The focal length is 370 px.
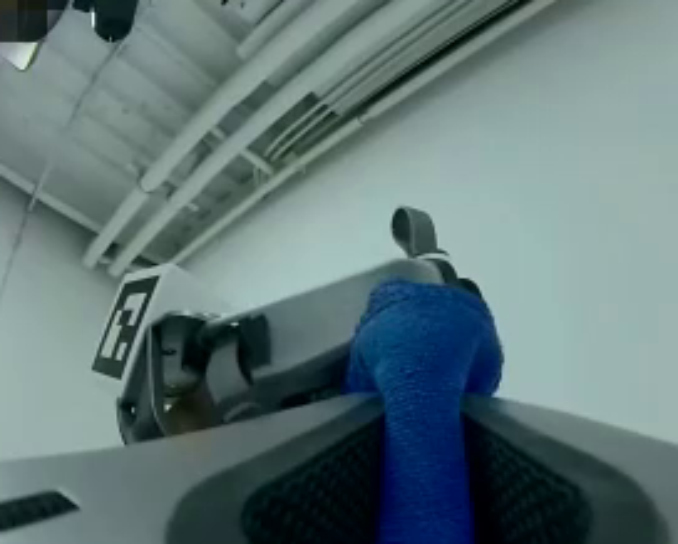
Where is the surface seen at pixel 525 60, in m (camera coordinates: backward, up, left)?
(-1.048, 0.728, -0.621)

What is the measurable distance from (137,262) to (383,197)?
79.32 inches

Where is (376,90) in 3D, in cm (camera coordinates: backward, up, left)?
(-148.8, 77.5, -13.7)

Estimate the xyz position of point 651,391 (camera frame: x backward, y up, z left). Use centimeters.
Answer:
(-52.5, -24.2, -54.6)

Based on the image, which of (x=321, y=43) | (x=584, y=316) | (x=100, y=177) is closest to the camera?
(x=584, y=316)

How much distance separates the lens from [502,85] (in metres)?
1.082

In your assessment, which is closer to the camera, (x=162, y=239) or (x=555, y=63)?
(x=555, y=63)

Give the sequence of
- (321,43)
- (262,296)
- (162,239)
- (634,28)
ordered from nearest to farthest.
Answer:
1. (634,28)
2. (321,43)
3. (262,296)
4. (162,239)

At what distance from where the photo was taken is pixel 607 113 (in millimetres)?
771

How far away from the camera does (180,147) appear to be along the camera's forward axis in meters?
1.648

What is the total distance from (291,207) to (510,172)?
105.0cm

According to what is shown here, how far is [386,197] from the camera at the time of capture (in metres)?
1.282

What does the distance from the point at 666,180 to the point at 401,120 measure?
102.6 centimetres

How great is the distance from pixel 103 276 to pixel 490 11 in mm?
2772

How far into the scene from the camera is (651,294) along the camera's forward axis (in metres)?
0.577

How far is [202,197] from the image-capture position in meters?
2.385

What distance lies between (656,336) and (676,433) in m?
0.184

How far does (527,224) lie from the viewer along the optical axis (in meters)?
0.849

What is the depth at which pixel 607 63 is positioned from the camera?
2.660ft

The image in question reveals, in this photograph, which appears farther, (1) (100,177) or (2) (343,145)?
(1) (100,177)

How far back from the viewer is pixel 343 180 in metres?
1.518

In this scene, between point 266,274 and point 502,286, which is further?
point 266,274

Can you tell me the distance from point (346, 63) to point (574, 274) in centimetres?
111.5
